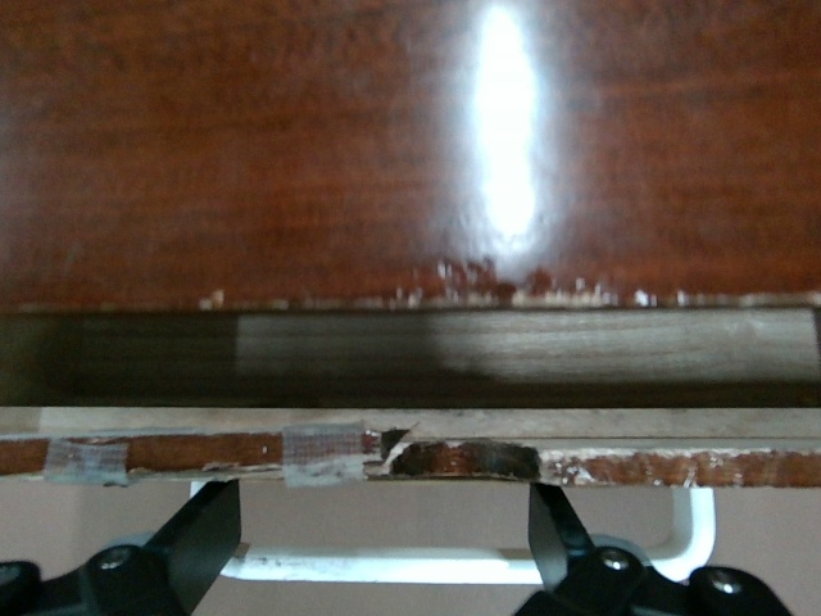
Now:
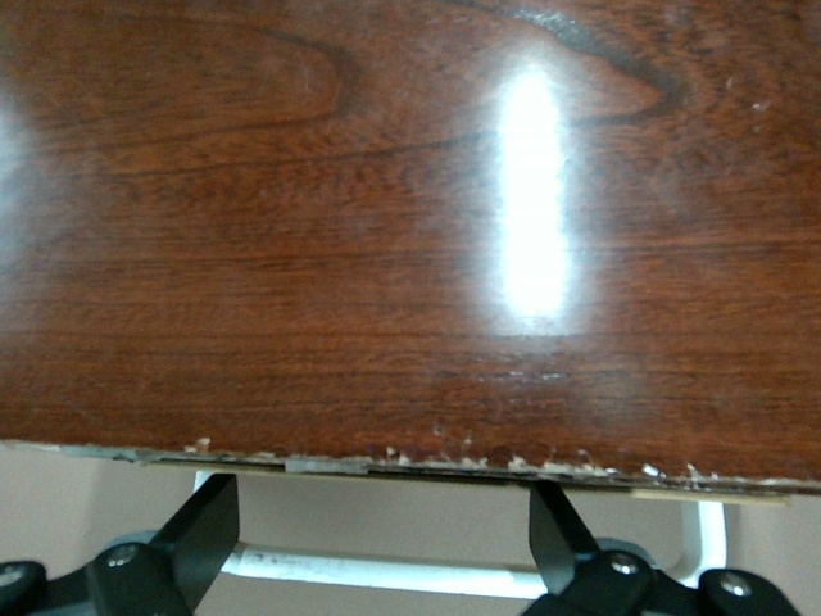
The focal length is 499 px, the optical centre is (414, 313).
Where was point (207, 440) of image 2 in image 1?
[221, 294]
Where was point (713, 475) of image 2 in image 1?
[699, 295]
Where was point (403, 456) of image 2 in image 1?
[412, 296]
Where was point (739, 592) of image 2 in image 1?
on the gripper
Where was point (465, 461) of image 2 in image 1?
[471, 297]
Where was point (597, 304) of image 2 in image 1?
[590, 150]
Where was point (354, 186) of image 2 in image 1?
[347, 47]
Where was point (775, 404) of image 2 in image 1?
[755, 232]
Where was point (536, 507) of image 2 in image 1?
on the gripper
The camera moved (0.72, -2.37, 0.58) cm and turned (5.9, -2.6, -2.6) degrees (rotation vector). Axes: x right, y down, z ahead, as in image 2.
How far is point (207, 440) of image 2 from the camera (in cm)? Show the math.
In image 1: (221, 294)
Lens distortion: small
Without the rotation = (221, 294) rotated by (-5.9, 2.6, 2.6) degrees = (246, 337)
Disparity in y = 337 - 440 = -103 px
Pixels from centre = 337 - 313 = 24 px
Depth = (focal length · move down - pixels from centre · move ahead) / disparity = (499 · (-2.37) - 24 · 0.58) / (-103) = (-1182.63 - 13.92) / (-103) = -1196.55 / (-103) = 11.6 cm
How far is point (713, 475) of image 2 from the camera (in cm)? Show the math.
In image 1: (699, 295)
Lens distortion: small
Without the rotation = (699, 295) rotated by (-5.9, 2.6, 2.6) degrees = (730, 361)
Disparity in y = 361 - 475 = -114 px
Pixels from centre = 361 - 313 = 48 px
Depth = (focal length · move down - pixels from centre · move ahead) / disparity = (499 · (-2.37) - 48 · 0.58) / (-114) = (-1182.63 - 27.84) / (-114) = -1210.47 / (-114) = 10.6 cm
